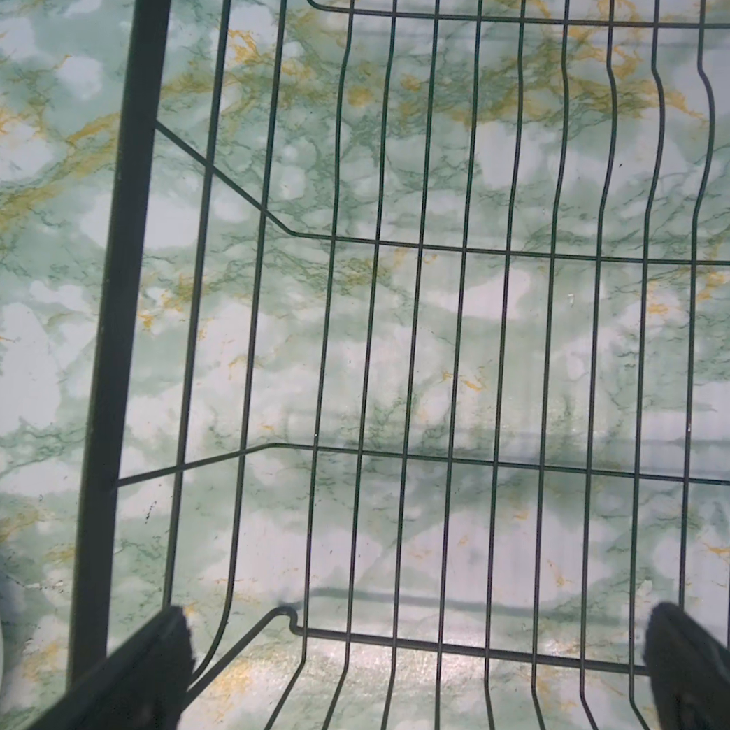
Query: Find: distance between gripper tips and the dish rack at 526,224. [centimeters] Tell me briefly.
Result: The dish rack at 526,224 is located 25.0cm from the end effector's fingertips.
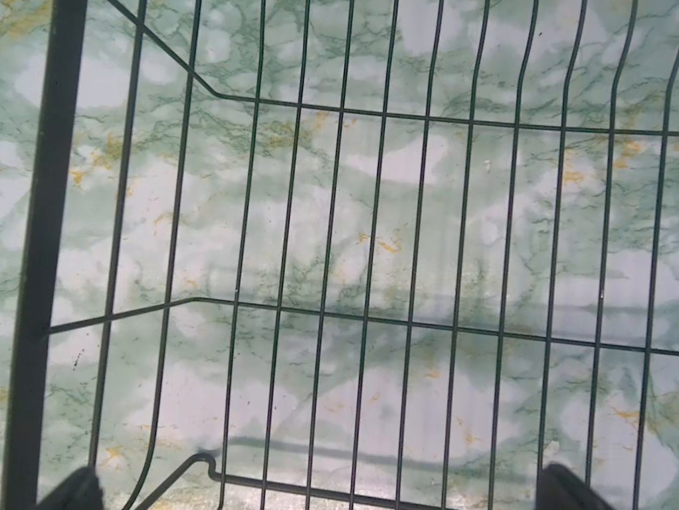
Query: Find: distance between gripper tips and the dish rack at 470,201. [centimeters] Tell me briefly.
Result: The dish rack at 470,201 is located 22.4cm from the end effector's fingertips.
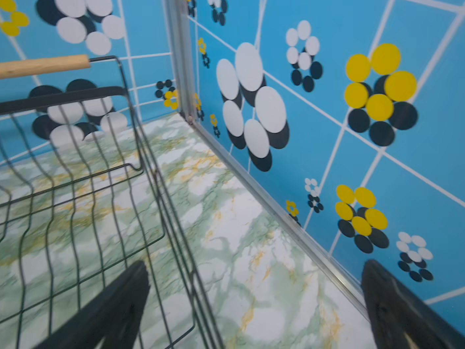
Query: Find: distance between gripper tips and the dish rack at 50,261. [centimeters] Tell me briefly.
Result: The dish rack at 50,261 is located 34.4cm from the end effector's fingertips.
